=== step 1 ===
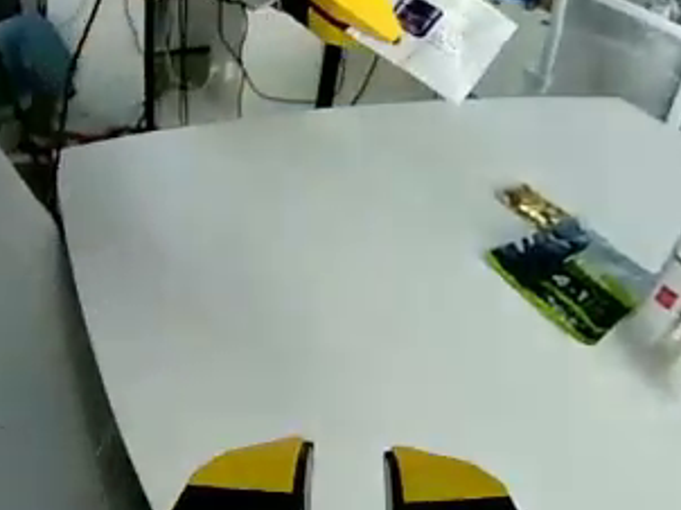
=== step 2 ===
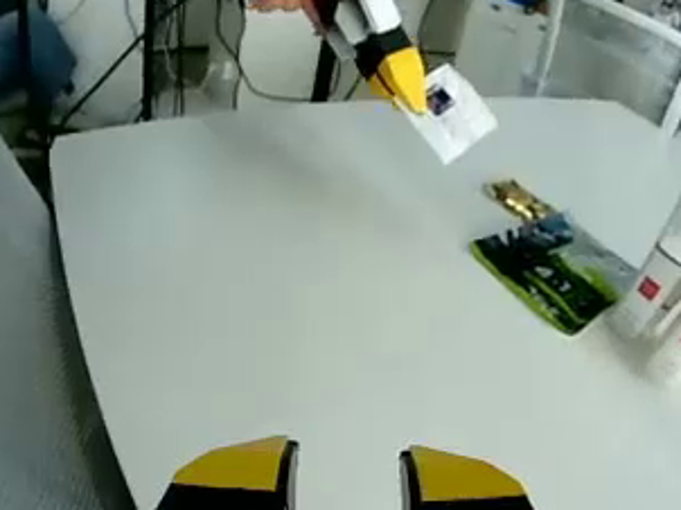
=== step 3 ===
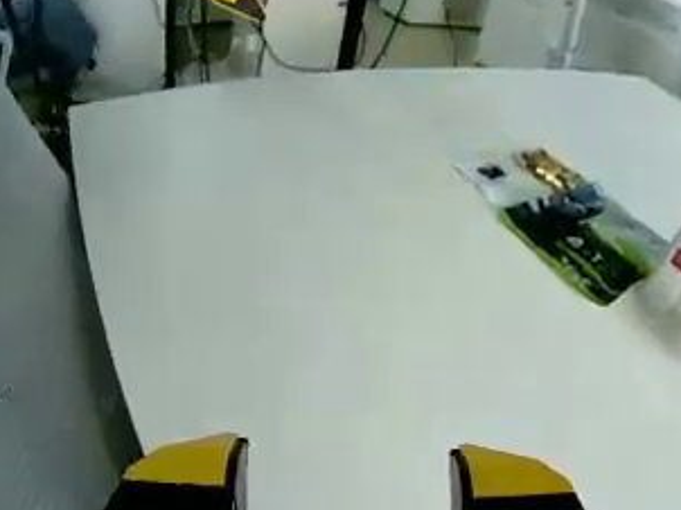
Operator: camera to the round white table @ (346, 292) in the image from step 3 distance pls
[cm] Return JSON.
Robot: {"result_cm": 27.4}
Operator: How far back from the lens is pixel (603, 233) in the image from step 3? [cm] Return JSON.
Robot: {"result_cm": 35.4}
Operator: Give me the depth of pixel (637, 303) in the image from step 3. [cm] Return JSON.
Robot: {"result_cm": 30.0}
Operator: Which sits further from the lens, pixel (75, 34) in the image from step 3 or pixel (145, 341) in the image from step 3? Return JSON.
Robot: {"result": "pixel (75, 34) in the image from step 3"}
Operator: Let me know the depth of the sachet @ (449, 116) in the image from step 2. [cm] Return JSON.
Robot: {"result_cm": 34.2}
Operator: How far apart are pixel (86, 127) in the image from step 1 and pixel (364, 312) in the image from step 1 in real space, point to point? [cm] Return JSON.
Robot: {"result_cm": 157.7}
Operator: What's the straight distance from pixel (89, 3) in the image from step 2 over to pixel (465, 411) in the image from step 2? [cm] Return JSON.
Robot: {"result_cm": 167.9}
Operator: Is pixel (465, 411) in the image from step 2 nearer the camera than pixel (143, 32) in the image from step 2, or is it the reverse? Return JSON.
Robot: {"result": "pixel (465, 411) in the image from step 2"}
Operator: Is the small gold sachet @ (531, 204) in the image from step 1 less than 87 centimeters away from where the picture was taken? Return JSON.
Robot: {"result": true}
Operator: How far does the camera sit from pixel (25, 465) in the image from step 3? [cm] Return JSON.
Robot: {"result_cm": 14.5}
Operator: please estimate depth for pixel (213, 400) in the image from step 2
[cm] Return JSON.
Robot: {"result_cm": 22.8}
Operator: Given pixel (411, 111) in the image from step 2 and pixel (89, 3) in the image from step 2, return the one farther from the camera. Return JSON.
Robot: {"result": "pixel (89, 3) in the image from step 2"}
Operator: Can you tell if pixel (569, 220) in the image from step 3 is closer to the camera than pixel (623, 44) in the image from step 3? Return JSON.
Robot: {"result": true}
